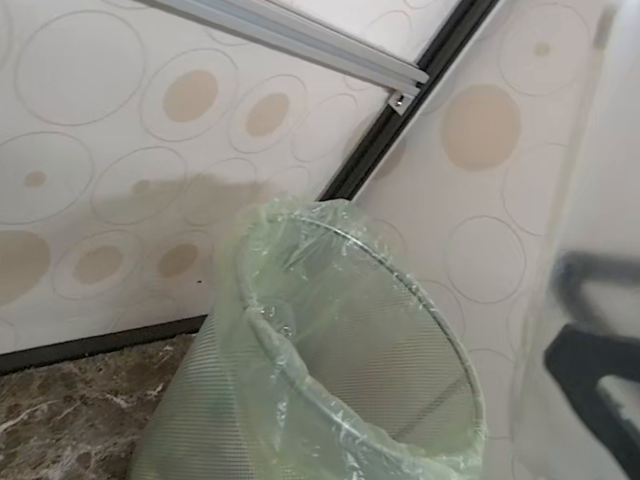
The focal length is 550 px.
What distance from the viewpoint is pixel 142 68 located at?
466mm

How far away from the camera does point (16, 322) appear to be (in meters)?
0.598

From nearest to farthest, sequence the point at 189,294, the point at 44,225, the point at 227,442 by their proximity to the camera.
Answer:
the point at 227,442 < the point at 44,225 < the point at 189,294

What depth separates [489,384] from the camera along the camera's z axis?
0.712m

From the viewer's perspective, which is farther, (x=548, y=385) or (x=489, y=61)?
(x=489, y=61)

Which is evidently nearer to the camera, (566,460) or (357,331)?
(566,460)

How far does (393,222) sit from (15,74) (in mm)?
515

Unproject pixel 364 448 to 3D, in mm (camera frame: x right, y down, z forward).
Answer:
(28, 126, 366)

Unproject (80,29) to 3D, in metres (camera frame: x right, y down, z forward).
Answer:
(-0.184, -0.151, 0.407)

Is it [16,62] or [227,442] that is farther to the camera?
[227,442]

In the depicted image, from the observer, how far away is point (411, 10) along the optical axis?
640 millimetres

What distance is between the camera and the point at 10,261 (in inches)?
21.07

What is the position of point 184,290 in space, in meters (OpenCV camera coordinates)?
(-0.191, 0.065, 0.771)

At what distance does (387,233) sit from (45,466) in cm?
49.1

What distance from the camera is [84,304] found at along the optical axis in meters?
0.653

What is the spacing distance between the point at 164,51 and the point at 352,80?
26.4 cm

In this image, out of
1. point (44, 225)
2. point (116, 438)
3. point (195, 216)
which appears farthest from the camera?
point (195, 216)

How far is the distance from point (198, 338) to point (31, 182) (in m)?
0.200

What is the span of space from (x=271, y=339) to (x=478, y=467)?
19.0cm

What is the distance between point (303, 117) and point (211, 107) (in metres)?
0.139

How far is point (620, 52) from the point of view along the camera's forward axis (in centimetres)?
15.9

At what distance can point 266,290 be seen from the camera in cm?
59.0

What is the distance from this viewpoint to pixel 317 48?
0.537 meters
